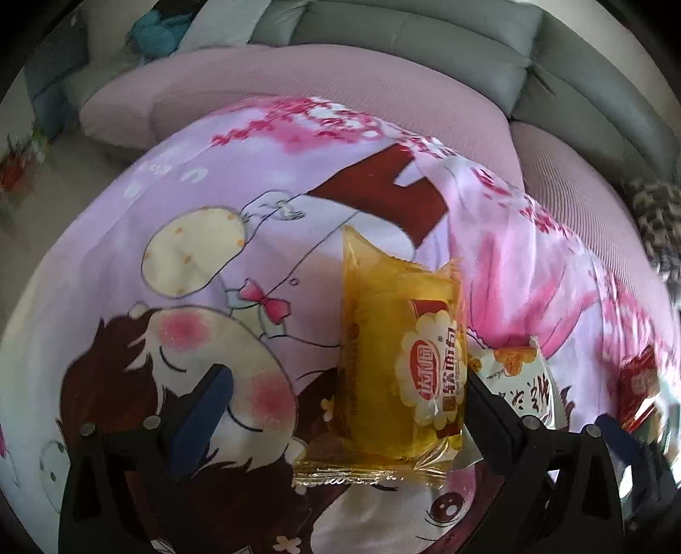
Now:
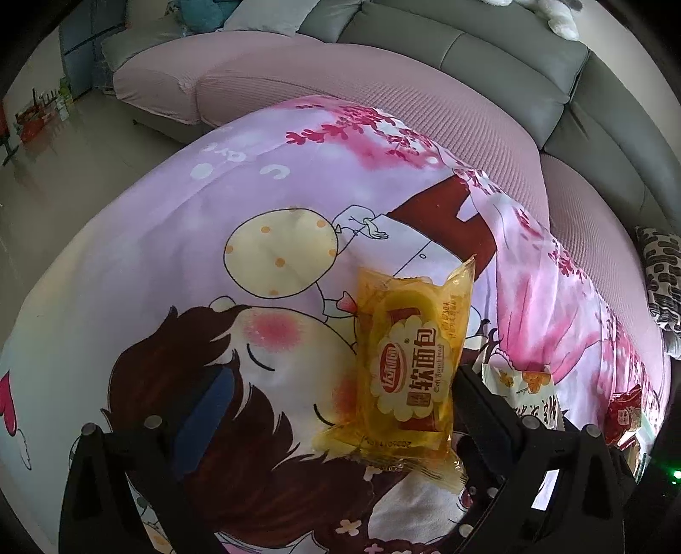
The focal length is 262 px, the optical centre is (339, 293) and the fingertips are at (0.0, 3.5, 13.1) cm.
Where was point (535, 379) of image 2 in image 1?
[514, 358]
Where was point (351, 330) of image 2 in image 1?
[257, 320]
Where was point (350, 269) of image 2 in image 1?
[258, 255]
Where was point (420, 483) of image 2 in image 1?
[368, 496]
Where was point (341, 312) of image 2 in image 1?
[244, 302]
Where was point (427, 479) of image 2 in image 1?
[378, 492]
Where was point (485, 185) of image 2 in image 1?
[435, 150]
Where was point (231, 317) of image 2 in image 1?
[145, 322]
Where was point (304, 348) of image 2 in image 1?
[211, 345]
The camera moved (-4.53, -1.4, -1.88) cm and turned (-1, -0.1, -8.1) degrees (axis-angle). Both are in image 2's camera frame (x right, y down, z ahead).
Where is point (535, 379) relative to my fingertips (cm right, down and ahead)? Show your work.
Match in image 1: (514, 358)
Lens distortion: too large to triangulate
Estimated depth ≈ 13.6 cm
Right of the camera ≈ 13.5 cm
Down from the camera ≈ 6.0 cm
From the fingertips = (right, down, depth) - fingertips = (13.5, 6.0, 13.6) - (0.0, 3.5, 13.1) = (13.5, 2.5, 0.5) cm
Between the fingers? no
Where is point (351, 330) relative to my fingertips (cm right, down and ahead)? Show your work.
Match in image 1: (257, 320)
Lens distortion: small
Without the rotation = (257, 320) rotated by (1, 0.1, 8.1) degrees = (255, 304)
Parallax in x = 255 - 351 = -96 px
Pixels from centre = 255 - 339 = -84 px
Depth = (focal length * move right - pixels from centre * move ahead) / parallax = (262 * (-4.53) - (-84) * (-1.88)) / (-96) = (-1186.86 - 157.92) / (-96) = -1344.78 / (-96) = 14.0 cm
Right of the camera = (x - centre x) * depth / focal length = (351 - 339) * 14.0 / 262 = 0.6 cm
Down from the camera = (y - centre y) * depth / focal length = (330 - 293) * 14.0 / 262 = 2.0 cm
From the fingertips = (right, down, depth) - fingertips = (0.6, 2.0, 14.0) - (0.0, 3.5, 13.1) = (0.6, -1.5, 0.9) cm
Between the fingers? maybe
